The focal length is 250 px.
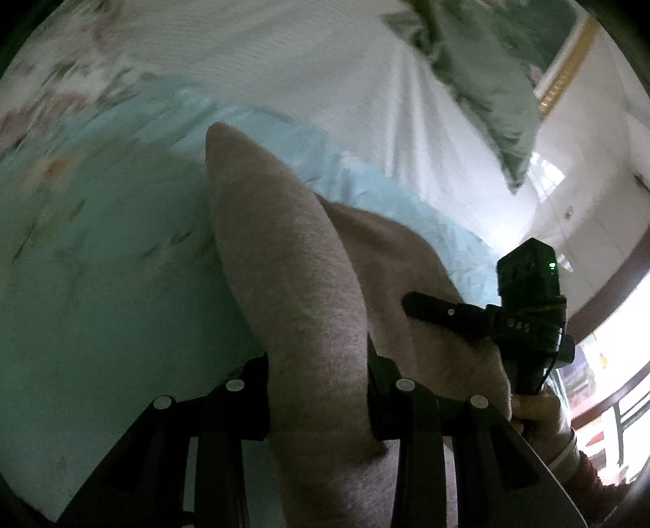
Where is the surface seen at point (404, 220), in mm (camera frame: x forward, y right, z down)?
(468, 166, -102)

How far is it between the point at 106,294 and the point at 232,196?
12.3 cm

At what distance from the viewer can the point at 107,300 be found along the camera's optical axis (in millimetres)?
136

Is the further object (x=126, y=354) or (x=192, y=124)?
(x=192, y=124)

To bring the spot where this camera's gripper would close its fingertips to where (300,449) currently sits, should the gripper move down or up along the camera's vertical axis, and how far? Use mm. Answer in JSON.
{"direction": "down", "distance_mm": 25}

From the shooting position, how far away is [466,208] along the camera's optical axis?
0.653m

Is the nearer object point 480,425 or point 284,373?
point 480,425

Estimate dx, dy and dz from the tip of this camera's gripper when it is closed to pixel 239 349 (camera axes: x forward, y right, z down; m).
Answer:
(0.048, -0.061, 0.024)

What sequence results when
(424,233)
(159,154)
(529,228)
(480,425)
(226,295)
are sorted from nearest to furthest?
(480,425)
(226,295)
(159,154)
(424,233)
(529,228)

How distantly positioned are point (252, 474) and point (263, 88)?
51.9cm

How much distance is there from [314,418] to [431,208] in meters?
0.642

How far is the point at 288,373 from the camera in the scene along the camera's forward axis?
0.087 m

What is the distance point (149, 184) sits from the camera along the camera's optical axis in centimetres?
20.8

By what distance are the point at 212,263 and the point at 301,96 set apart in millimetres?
358

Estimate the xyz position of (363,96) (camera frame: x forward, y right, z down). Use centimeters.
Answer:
(38.8, 8.4, -33.5)

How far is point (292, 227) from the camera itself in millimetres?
124

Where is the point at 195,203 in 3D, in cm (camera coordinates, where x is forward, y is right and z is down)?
(22.7, -12.6, -7.0)

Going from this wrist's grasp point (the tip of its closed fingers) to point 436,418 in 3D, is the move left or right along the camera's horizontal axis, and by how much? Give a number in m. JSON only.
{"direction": "right", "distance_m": 0.035}

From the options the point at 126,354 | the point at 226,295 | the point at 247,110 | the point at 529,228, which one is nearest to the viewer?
the point at 126,354

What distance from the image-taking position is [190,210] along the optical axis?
220 mm

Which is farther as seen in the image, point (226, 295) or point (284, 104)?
point (284, 104)

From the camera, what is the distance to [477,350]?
5.76 inches

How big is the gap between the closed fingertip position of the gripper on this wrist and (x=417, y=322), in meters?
0.096

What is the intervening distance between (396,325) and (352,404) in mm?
110

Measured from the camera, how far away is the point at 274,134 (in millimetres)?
372

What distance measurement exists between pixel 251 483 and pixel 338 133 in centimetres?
53.1

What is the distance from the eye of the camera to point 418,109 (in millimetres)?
422
